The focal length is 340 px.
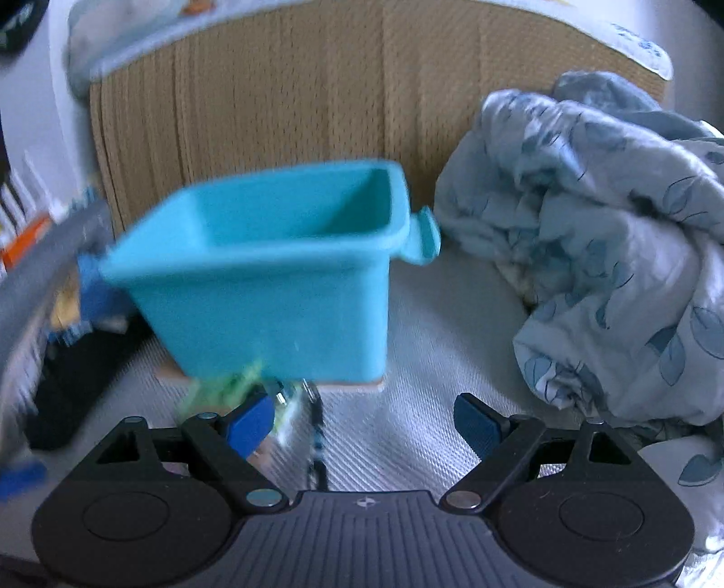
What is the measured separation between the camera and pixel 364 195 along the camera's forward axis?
0.329m

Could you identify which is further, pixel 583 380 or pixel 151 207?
pixel 151 207

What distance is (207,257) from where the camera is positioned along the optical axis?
19.9cm

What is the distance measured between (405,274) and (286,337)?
8.68 inches

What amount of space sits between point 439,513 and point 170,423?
12.15 inches

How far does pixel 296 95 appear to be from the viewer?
0.414 m

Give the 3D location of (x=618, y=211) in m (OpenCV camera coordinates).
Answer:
(0.200, -0.086, 0.197)

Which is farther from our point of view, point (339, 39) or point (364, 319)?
point (339, 39)

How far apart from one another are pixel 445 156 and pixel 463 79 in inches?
5.30

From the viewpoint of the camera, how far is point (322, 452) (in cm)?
25.1

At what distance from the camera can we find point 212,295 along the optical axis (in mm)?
228

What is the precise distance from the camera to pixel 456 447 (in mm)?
243

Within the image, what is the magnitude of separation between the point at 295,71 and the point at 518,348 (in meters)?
0.475

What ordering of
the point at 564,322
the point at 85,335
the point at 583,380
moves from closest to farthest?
1. the point at 583,380
2. the point at 564,322
3. the point at 85,335

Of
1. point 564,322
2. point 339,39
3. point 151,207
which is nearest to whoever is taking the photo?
point 564,322

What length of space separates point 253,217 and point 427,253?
20.7 centimetres

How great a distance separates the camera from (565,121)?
216mm

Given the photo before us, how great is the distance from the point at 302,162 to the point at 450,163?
0.226m

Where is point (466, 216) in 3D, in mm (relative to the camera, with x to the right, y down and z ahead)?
(129, -130, 393)

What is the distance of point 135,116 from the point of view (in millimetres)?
395

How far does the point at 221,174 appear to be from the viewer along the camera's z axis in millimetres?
475

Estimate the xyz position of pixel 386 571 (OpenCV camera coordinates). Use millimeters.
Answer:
(3, 36, 38)

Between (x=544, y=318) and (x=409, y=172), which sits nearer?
(x=544, y=318)
